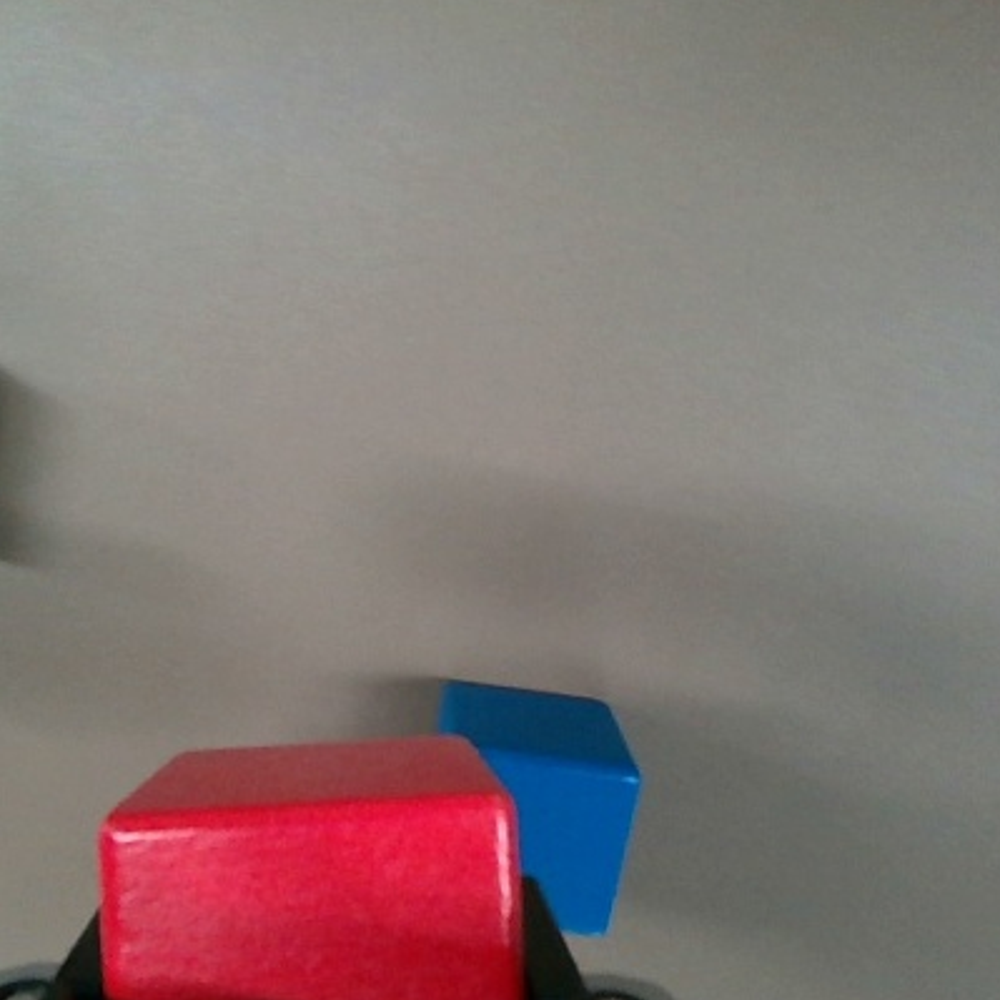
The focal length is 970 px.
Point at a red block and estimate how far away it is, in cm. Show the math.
Location: (312, 956)
Opposite edges: (101, 952), (522, 952)
Span in pixels = 522 − 101 = 421 px
Real span ≈ 5.2 cm
Depth = focal length × real span ÷ span in pixels = 970 × 5.2 ÷ 421 = 12.0 cm
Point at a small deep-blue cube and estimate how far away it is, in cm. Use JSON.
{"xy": [550, 795], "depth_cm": 24.4}
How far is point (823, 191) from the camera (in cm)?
25.3
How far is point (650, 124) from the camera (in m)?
0.251
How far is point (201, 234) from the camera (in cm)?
26.2
